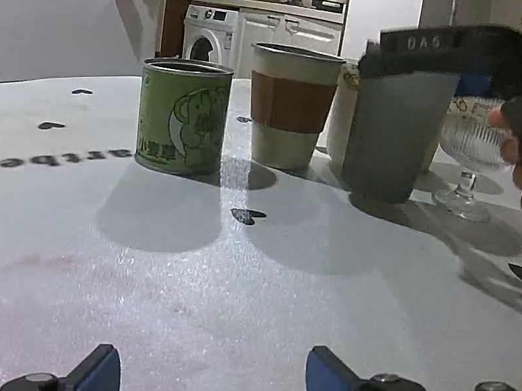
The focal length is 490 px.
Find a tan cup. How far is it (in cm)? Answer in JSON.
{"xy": [292, 83], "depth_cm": 37.8}
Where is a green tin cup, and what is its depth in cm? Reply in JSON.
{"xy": [182, 95], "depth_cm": 35.2}
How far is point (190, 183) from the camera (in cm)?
36.6
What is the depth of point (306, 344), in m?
0.21
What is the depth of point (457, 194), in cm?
40.4
